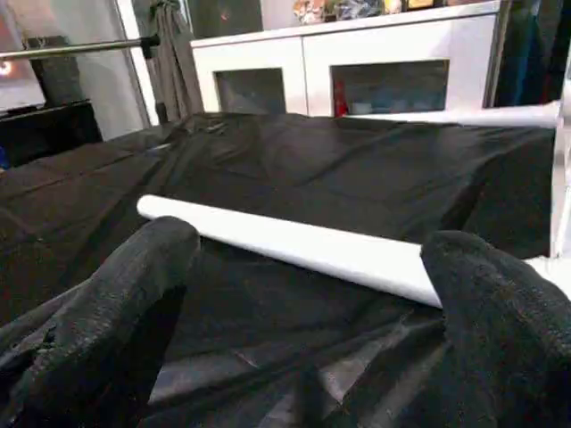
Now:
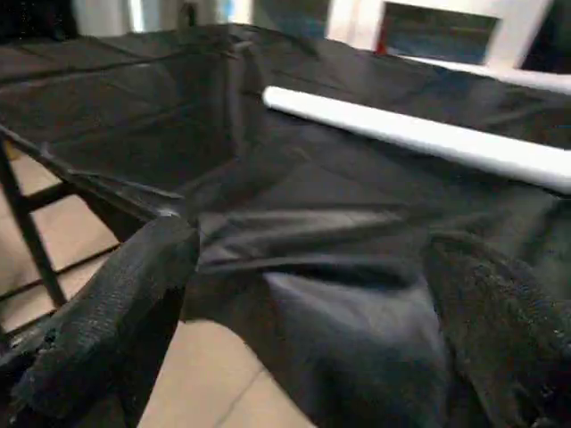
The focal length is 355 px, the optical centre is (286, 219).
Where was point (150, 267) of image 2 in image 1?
on the gripper
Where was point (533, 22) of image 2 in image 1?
[488, 55]
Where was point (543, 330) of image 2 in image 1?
on the gripper
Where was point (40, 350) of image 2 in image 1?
on the gripper
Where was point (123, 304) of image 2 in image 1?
on the gripper
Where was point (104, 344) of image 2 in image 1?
on the gripper
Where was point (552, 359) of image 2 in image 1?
on the gripper
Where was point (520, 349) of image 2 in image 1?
on the gripper
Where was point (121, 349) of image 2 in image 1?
on the gripper
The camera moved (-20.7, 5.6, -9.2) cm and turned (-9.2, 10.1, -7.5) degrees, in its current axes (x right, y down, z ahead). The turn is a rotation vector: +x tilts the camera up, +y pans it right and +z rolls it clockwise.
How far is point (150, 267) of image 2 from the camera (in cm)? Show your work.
In image 1: it moves with the camera, so can't triangulate
Depth ≈ 7.6 cm
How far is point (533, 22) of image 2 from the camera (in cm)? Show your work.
In image 1: (488, 55)
Lens distortion: small
Corrected for the turn = (488, 55) rotated by (9.2, -10.1, 7.5) degrees = (447, 23)
Parallax in x = 447 - 533 = -86 px
Pixels from centre = 447 - 286 = 161 px
Depth = (focal length · move right - pixels from centre · move ahead) / parallax = (355 · (-20.7) - 161 · (-9.2)) / (-86) = (-7348.5 - (-1481.2)) / (-86) = -5867.3 / (-86) = 68.2 cm
